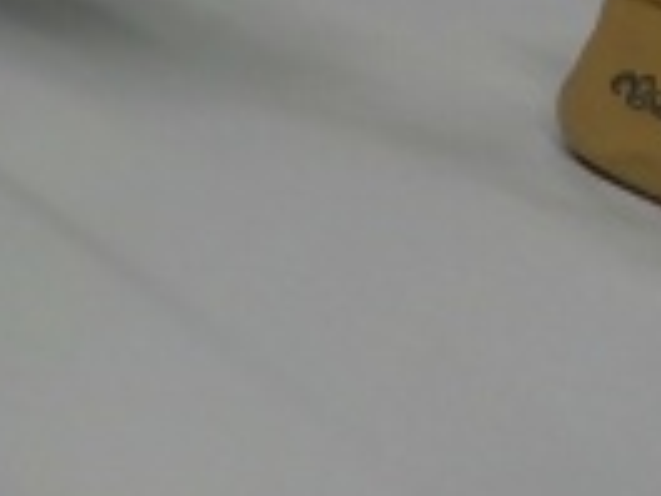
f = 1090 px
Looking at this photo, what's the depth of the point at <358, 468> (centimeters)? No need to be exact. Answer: Its depth is about 24 cm.
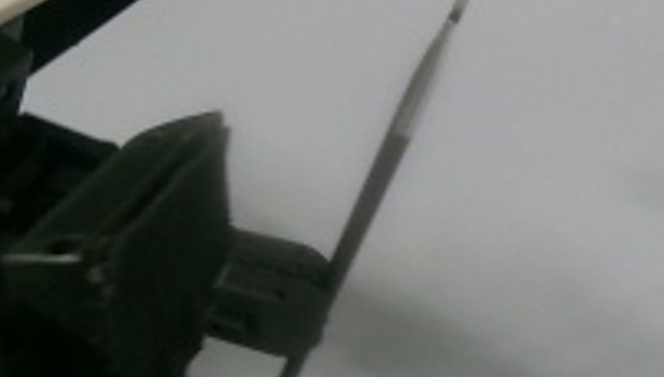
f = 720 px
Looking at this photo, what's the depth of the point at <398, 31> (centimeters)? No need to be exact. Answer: Its depth is about 44 cm.
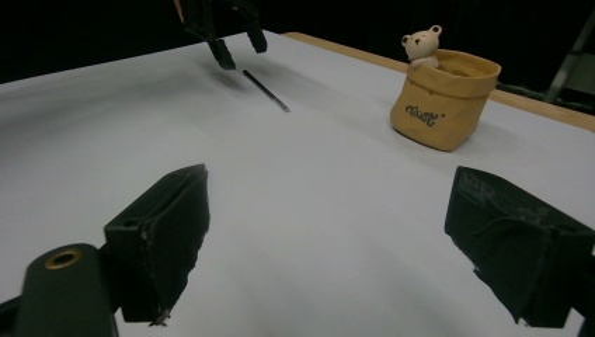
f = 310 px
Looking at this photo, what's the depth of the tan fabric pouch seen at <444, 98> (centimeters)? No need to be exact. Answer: Its depth is about 27 cm.
